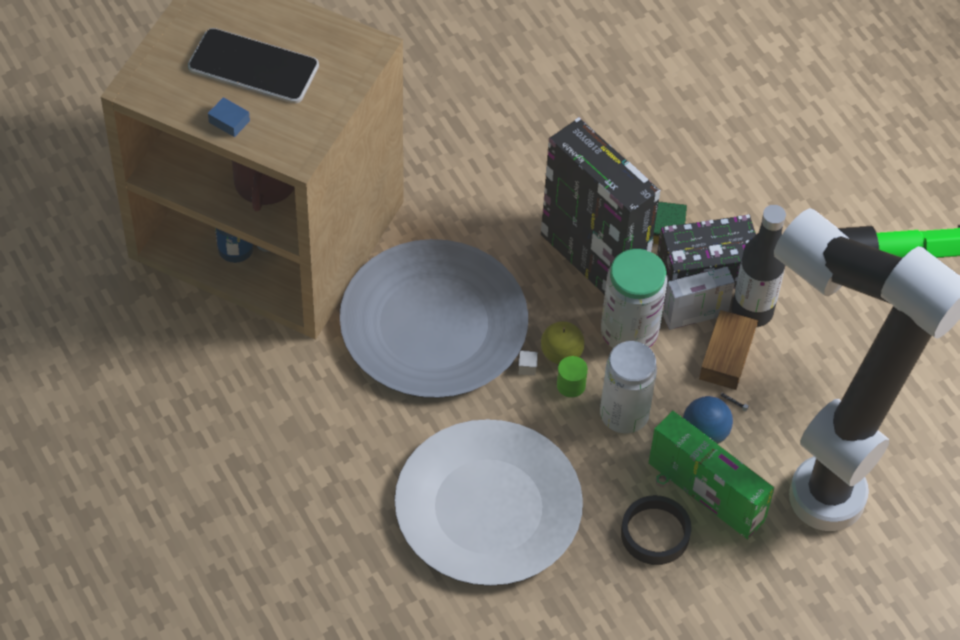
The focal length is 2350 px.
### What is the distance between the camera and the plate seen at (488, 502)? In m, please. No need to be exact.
3.1 meters

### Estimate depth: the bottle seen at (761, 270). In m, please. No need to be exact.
3.2 meters

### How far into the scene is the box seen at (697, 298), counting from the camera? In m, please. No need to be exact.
3.2 meters

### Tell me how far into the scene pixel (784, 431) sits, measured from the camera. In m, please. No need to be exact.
3.2 meters

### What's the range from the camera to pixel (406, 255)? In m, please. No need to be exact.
3.3 meters

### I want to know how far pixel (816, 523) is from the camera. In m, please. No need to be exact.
3.1 meters

